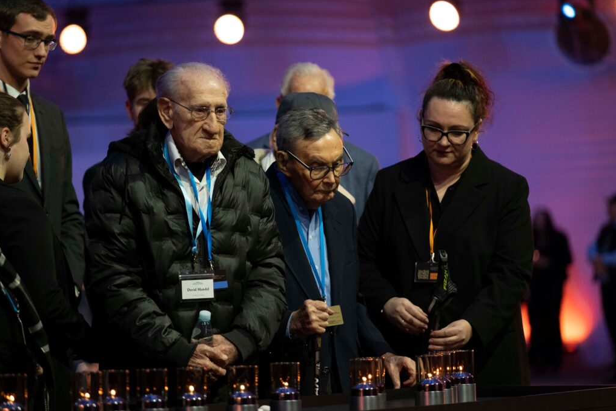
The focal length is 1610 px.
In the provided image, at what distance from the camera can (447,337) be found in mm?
5662

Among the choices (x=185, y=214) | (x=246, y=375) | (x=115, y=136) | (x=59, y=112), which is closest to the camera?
(x=246, y=375)

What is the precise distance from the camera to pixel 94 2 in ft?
52.2

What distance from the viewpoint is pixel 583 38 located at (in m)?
16.4

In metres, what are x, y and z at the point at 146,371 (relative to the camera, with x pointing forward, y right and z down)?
(3.83, -0.38, 0.39)

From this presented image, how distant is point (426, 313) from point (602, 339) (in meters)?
11.2

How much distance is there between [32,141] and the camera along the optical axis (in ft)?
21.5

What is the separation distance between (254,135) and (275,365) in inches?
482

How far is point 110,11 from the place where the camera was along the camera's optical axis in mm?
16112

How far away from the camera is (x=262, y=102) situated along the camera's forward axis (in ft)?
53.8

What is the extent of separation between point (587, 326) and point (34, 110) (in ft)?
36.3

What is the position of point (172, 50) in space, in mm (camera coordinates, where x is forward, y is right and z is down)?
(16125, -1352, -1549)

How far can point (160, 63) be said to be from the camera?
8.04m

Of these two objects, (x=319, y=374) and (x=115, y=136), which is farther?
(x=115, y=136)

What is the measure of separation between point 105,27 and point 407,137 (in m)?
3.29

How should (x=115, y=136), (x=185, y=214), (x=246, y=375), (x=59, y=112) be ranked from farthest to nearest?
(x=115, y=136) > (x=59, y=112) > (x=185, y=214) > (x=246, y=375)

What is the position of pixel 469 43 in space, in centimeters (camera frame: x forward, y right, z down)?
(1695, 170, -170)

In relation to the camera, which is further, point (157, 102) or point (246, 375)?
point (157, 102)

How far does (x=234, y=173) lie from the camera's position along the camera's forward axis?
5.45m

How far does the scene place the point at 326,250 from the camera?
5754 mm

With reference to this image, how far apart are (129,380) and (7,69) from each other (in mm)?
2833

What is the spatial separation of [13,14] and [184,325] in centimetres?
192
